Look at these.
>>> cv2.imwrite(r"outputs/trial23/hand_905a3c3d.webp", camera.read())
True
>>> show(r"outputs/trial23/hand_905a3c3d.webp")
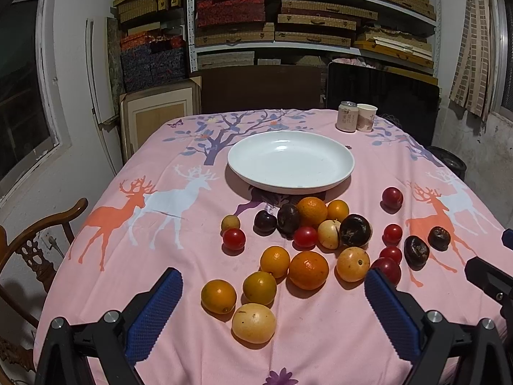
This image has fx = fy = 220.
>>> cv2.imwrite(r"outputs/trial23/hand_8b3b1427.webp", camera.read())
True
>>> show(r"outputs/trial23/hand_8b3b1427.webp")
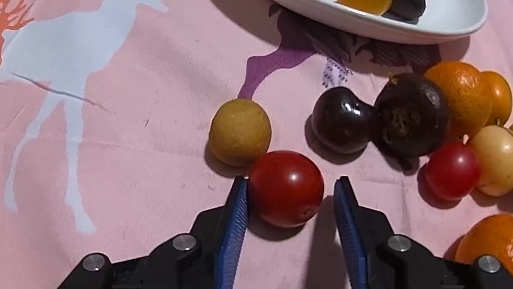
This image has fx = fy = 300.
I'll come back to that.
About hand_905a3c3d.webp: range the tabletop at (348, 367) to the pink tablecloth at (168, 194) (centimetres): 38.8
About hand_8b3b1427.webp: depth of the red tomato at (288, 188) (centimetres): 10.7
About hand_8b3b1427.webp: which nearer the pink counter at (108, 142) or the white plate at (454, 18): pink counter
